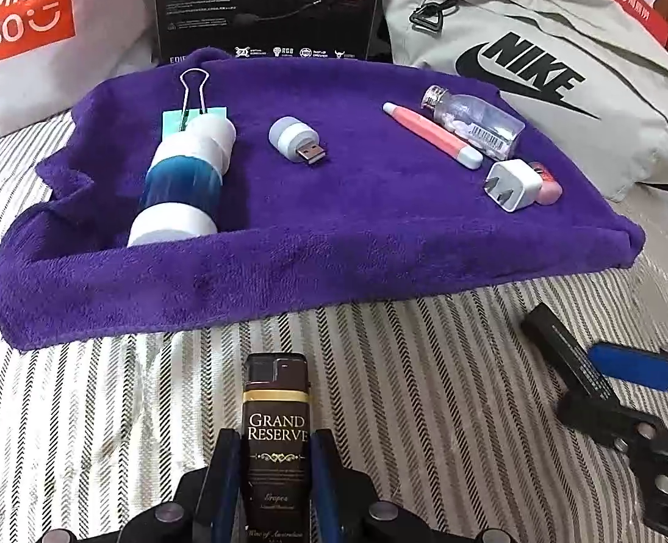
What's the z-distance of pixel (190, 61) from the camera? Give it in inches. 9.3 inches
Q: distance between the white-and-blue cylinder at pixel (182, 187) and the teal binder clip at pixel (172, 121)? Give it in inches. 4.0 inches
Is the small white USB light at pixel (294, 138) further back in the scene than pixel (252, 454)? yes
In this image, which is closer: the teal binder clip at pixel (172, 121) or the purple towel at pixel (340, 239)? the purple towel
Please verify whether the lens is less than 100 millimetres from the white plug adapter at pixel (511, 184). no
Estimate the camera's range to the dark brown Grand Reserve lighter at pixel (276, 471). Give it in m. 0.101 metres
